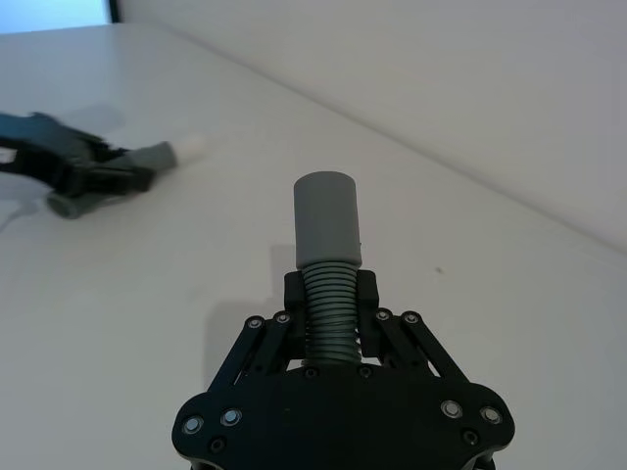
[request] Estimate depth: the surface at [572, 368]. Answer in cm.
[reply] Looking through the camera, the surface at [572, 368] is about 29.8 cm away.
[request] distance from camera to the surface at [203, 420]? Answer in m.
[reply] Looking through the camera, the surface at [203, 420] is about 0.106 m away.
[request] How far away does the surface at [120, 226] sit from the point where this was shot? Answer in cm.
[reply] The z-distance from the camera to the surface at [120, 226] is 31.5 cm.
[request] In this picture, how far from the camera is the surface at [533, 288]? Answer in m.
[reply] Measured from the camera, the surface at [533, 288] is 0.352 m away.
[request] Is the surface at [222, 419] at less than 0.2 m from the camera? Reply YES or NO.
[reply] YES
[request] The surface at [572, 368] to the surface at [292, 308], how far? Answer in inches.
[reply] The surface at [572, 368] and the surface at [292, 308] sit about 10.3 in from each other.
